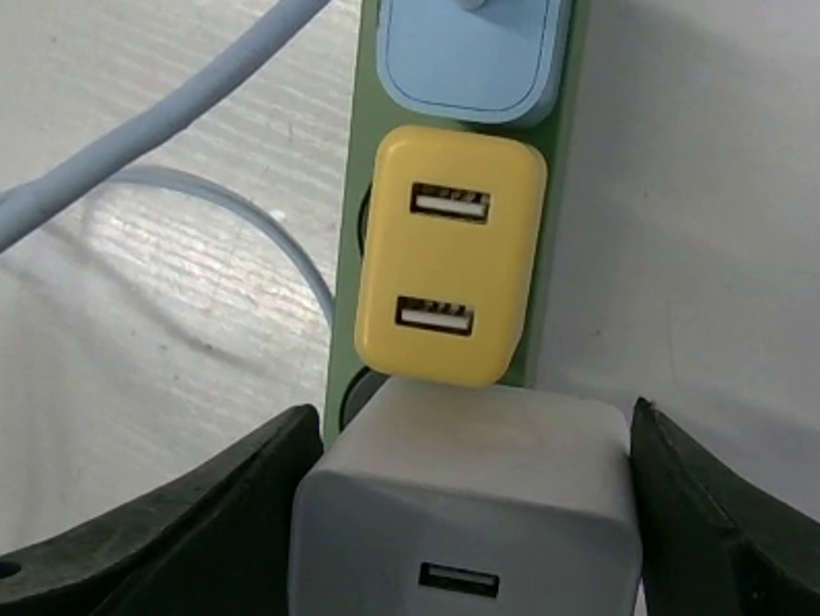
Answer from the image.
### What does the yellow adapter at x=454, y=196 measure lengthwise? Answer in a sentence.
The real-world length of the yellow adapter at x=454, y=196 comes to approximately 3.9 cm.

### Before I do anything, I need to know how wide the yellow adapter at x=454, y=196 is. Tell me briefly.
The yellow adapter at x=454, y=196 has a width of 2.6 cm.

### What's the length of the vector from the blue plug at x=481, y=66 to the yellow adapter at x=454, y=196? Answer in a sentence.
The straight-line distance between the blue plug at x=481, y=66 and the yellow adapter at x=454, y=196 is 2.0 cm.

